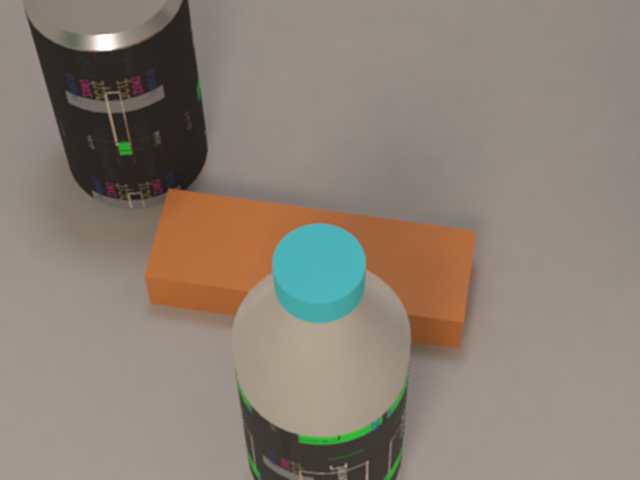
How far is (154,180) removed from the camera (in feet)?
2.132

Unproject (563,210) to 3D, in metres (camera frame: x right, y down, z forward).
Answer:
(0.112, -0.014, 0.667)

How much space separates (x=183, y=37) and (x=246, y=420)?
0.166 m

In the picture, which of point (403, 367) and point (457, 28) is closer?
point (403, 367)

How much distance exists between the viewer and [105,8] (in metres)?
0.575

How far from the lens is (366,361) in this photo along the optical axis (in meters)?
0.485

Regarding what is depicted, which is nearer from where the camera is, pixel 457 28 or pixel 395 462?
pixel 395 462

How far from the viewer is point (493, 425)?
61.0 cm

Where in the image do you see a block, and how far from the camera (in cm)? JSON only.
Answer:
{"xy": [246, 233], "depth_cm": 63.5}

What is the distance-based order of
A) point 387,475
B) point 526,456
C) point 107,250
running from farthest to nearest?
point 107,250 → point 526,456 → point 387,475

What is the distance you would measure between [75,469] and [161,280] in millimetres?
88

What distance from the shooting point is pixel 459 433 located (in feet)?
1.995

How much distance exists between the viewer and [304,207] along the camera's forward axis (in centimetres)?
64.1

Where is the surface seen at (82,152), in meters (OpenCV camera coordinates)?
(-0.105, -0.039, 0.637)

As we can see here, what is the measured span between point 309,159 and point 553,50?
137mm

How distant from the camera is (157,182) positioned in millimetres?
652

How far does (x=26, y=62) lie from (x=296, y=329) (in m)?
0.303

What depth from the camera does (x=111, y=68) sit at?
0.579 meters
